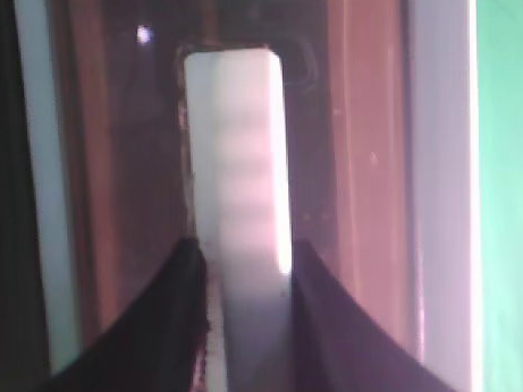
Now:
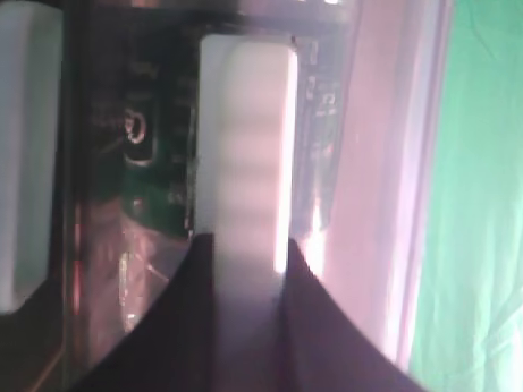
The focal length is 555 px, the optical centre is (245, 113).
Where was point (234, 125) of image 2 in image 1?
moved
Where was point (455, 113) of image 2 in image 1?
[484, 100]
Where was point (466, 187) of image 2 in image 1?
[510, 186]
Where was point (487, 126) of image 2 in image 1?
out of view
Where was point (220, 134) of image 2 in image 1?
moved
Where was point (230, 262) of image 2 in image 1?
moved
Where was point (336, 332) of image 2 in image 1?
on the gripper
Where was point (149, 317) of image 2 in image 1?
on the gripper
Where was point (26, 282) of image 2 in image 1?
out of view
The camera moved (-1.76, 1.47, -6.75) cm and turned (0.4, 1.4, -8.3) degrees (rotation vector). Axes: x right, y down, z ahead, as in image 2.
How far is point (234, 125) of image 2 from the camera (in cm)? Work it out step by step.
Match in image 1: it moved, so can't triangulate
Depth by eye ~ 9.6 cm
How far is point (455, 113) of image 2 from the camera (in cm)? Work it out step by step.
Match in image 1: (484, 100)
Lens distortion: small
Corrected for the turn = (484, 100) rotated by (-0.4, -1.4, 8.3) degrees = (467, 137)
Disparity in y = 137 - 113 = 24 px
Pixels from centre = 137 - 113 = 24 px
Depth = (focal length * move down - pixels from centre * move ahead) / disparity = (555 * 1.47 - 24 * (-6.75)) / 24 = (815.85 - (-162)) / 24 = 977.85 / 24 = 40.7 cm
